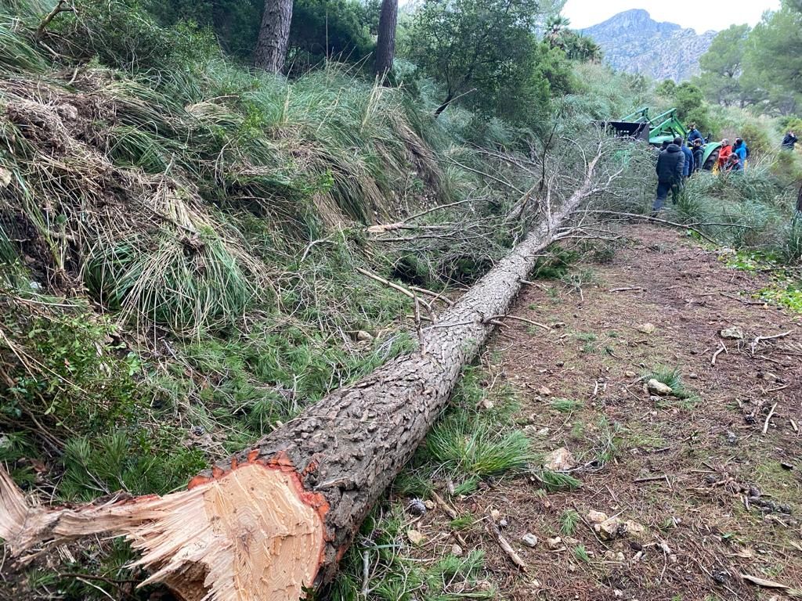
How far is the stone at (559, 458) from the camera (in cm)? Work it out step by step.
Opposite edges: (544, 461), (575, 461)
Real span ≈ 16.6 cm
Span in pixels = 575 - 544 = 31 px
Focal length ≈ 470 px
Distance = focal length · real span / span in pixels = 470 · 16.6 / 31 = 251.7 cm
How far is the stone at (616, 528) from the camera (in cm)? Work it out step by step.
Opposite edges: (594, 529), (644, 527)
Real span ≈ 22.2 cm
Span in pixels = √((644 - 594)² + (529 - 527)²) = 50 px
Distance = focal length · real span / span in pixels = 470 · 22.2 / 50 = 208.7 cm
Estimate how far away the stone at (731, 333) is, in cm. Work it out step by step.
Opposite edges: (719, 332), (743, 333)
Real span ≈ 19.9 cm
Span in pixels = √((743 - 719)² + (333 - 332)²) = 24 px
Distance = focal length · real span / span in pixels = 470 · 19.9 / 24 = 389.7 cm
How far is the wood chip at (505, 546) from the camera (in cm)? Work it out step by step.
Opposite edges: (489, 523), (525, 571)
Real span ≈ 25.5 cm
Span in pixels = √((525 - 489)² + (571 - 523)²) = 60 px
Distance = focal length · real span / span in pixels = 470 · 25.5 / 60 = 199.8 cm
